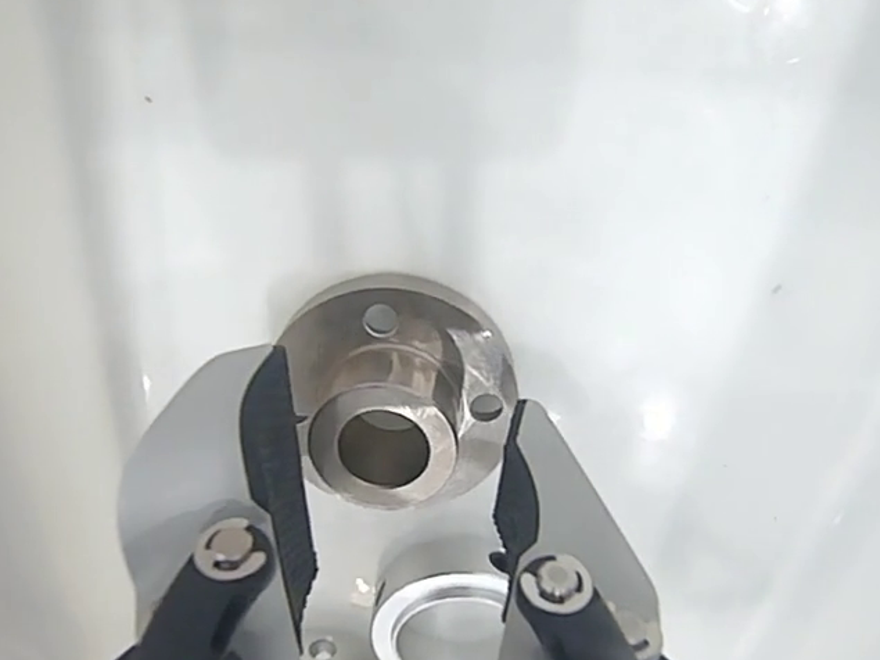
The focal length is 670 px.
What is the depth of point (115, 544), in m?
0.187
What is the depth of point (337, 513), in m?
0.173
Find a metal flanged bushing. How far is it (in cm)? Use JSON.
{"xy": [406, 388], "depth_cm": 12.2}
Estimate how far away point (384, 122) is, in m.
0.123
